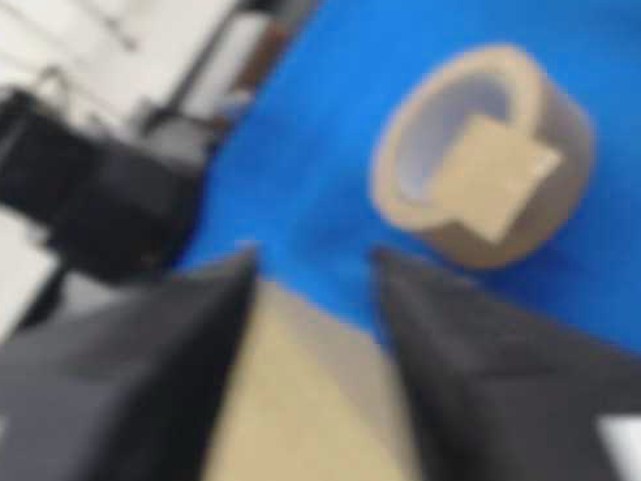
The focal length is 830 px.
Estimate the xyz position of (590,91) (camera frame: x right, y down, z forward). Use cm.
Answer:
(13.4, -7.4, 41.3)

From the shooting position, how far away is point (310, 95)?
62.9 cm

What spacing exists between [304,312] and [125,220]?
13.65 inches

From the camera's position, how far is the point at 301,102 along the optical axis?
632mm

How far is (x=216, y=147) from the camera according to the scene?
709 millimetres

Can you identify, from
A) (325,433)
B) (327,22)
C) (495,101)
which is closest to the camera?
(325,433)

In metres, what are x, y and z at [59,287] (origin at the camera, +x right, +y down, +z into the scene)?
(-0.282, 0.051, 0.888)

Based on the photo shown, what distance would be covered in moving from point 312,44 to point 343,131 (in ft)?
0.369

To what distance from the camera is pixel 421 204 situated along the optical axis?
0.413 meters

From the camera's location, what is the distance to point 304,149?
1.975ft

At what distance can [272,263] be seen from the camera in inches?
22.07

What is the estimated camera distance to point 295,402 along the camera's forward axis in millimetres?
304

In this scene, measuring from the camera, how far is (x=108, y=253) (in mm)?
688

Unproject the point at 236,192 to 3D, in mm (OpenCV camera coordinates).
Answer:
(-66, -38, 647)

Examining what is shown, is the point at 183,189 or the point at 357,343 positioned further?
the point at 183,189

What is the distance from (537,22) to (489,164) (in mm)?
124

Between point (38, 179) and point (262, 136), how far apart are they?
0.605ft

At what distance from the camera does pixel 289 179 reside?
0.598 meters

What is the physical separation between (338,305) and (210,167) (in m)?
0.248

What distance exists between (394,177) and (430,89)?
52 mm

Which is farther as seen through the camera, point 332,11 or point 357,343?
point 332,11

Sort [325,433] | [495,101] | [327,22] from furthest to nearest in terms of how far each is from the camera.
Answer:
[327,22] → [495,101] → [325,433]

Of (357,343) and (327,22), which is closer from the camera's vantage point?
(357,343)
